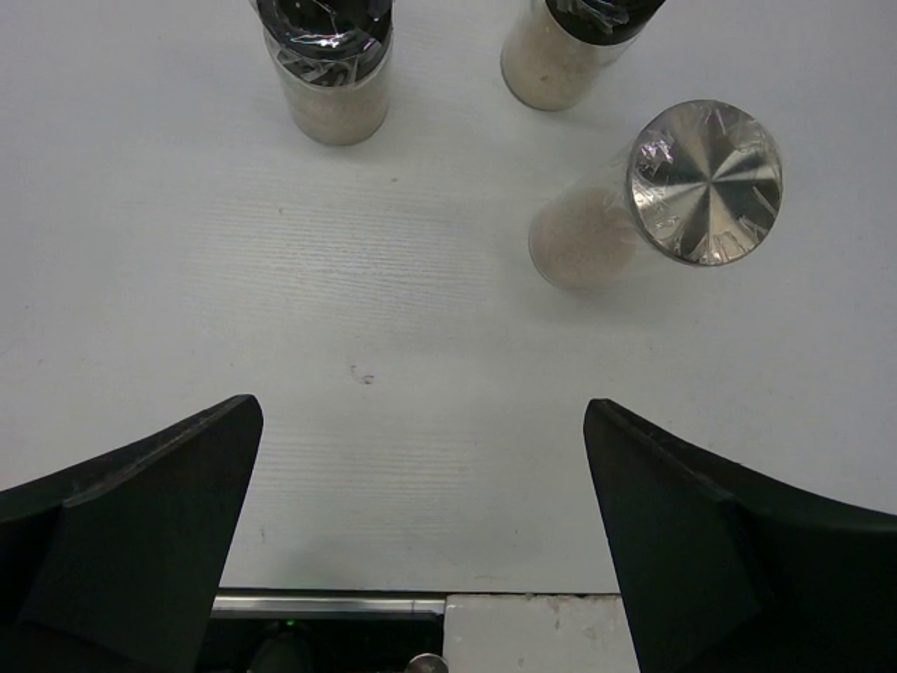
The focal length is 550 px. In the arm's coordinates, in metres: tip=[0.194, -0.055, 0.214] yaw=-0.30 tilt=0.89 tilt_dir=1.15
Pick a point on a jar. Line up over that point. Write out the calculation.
Jar: at (700, 167)
Spot straight below the gripper: (386, 372)
Gap right in the picture ≈ 0.116 m
Gap up in the picture ≈ 0.088 m
Picture right, in the arm's axes = (cos(yaw), sin(yaw)) = (cos(-0.30), sin(-0.30)) = (0.955, -0.296)
Picture up, in the arm's axes = (-sin(yaw), cos(yaw)) = (0.296, 0.955)
Move = gap right * picture right + gap up * picture up = 0.116 * (0.955, -0.296) + 0.088 * (0.296, 0.955) = (0.137, 0.050) m
Target = tip + move = (0.194, -0.055) + (0.137, 0.050) = (0.331, -0.005) m
Distance to move = sqrt(0.137^2 + 0.050^2) = 0.146 m
Lined up already (within 0.02 m)? 0.146 >= 0.02, so no
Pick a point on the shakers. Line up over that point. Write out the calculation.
Shakers: at (320, 63)
Spot straight below the gripper: (386, 372)
Gap right in the picture ≈ -0.037 m
Gap up in the picture ≈ 0.143 m
Picture right, in the arm's axes = (cos(yaw), sin(yaw)) = (cos(-0.30), sin(-0.30)) = (0.955, -0.296)
Picture up, in the arm's axes = (-sin(yaw), cos(yaw)) = (0.296, 0.955)
Move = gap right * picture right + gap up * picture up = -0.037 * (0.955, -0.296) + 0.143 * (0.296, 0.955) = (0.007, 0.148) m
Target = tip + move = (0.194, -0.055) + (0.007, 0.148) = (0.201, 0.093) m
Distance to move = sqrt(0.007^2 + 0.148^2) = 0.148 m
Lined up already (within 0.02 m)? 0.148 >= 0.02, so no
